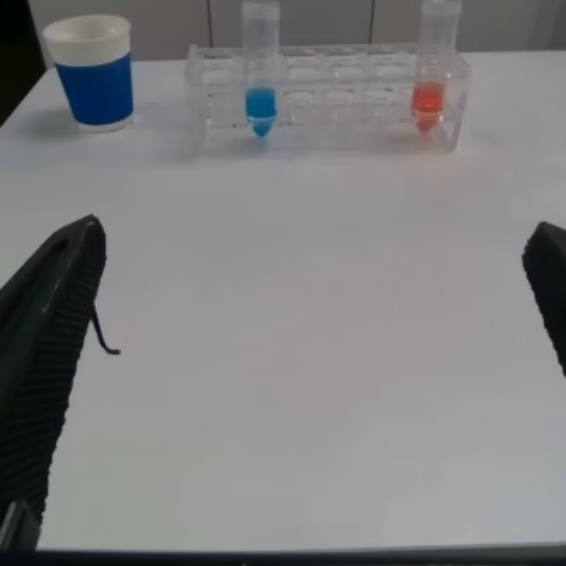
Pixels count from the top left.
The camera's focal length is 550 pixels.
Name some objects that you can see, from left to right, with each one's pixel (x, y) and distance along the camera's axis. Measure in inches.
- blue and white paper cup: [91, 55], 19.0 in
- test tube with blue liquid: [259, 17], 17.9 in
- clear plastic box: [358, 98], 18.6 in

